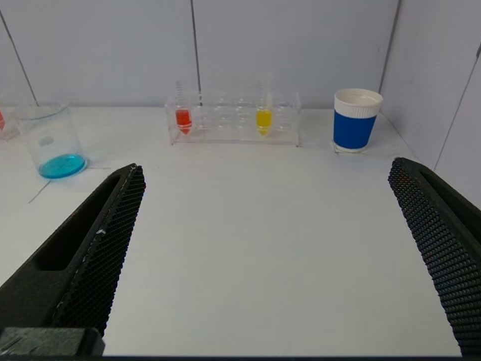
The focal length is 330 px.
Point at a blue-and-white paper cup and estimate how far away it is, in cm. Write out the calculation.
Position in the image: (358, 102)
Edge pixels: (357, 152), (358, 88)
Size in pixels = √((358 - 357)² + (152 - 88)²) = 64 px
Actual size ≈ 11.1 cm
Distance = focal length · actual size / size in pixels = 330 · 11.1 / 64 = 57.2 cm
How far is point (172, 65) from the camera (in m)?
0.70
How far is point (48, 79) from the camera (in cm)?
73.8
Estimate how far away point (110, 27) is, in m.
0.67
